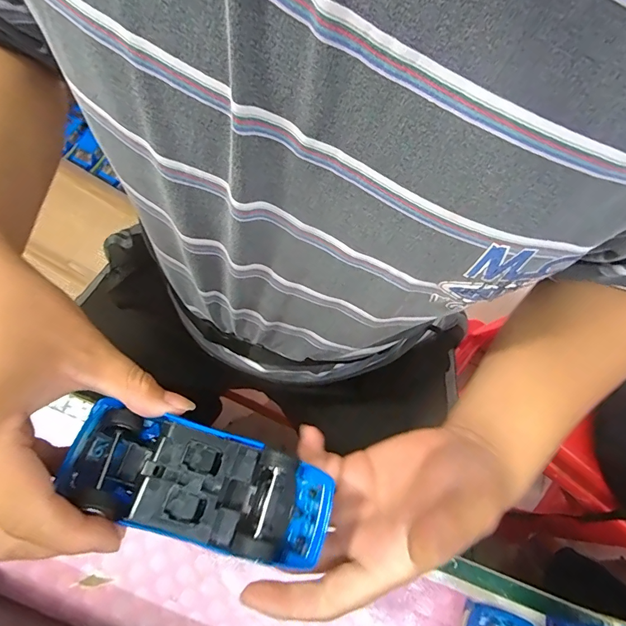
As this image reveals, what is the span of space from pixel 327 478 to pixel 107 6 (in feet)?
0.773

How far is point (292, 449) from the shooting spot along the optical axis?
1036mm

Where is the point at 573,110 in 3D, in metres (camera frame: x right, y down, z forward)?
(0.102, -0.080, 0.163)

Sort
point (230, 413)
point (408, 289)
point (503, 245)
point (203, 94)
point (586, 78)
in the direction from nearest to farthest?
point (586, 78), point (203, 94), point (503, 245), point (408, 289), point (230, 413)

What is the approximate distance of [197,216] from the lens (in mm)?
247

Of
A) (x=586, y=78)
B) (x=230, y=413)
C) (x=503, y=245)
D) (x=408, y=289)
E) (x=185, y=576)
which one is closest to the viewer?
(x=586, y=78)

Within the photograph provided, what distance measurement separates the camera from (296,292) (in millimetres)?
285

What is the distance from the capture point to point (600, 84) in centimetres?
15.6

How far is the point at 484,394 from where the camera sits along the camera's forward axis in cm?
30.0

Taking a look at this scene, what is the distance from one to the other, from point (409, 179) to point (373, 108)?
35 mm

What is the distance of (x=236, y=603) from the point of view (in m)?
0.308

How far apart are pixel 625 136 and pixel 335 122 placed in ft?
0.392

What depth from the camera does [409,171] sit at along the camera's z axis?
0.619 feet

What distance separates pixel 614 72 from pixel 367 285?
149 mm

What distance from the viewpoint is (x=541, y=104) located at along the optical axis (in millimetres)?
161

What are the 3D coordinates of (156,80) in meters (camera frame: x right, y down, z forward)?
(-0.069, -0.103, 0.183)

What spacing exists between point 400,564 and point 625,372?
0.758 ft

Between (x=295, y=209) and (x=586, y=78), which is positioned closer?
(x=586, y=78)

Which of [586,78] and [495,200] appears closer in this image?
[586,78]

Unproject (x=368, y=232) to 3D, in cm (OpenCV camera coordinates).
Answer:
(3.0, -4.3, 22.4)

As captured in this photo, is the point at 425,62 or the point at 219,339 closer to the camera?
the point at 425,62

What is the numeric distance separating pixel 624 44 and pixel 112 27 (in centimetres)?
19.6

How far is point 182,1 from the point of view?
15.8 cm
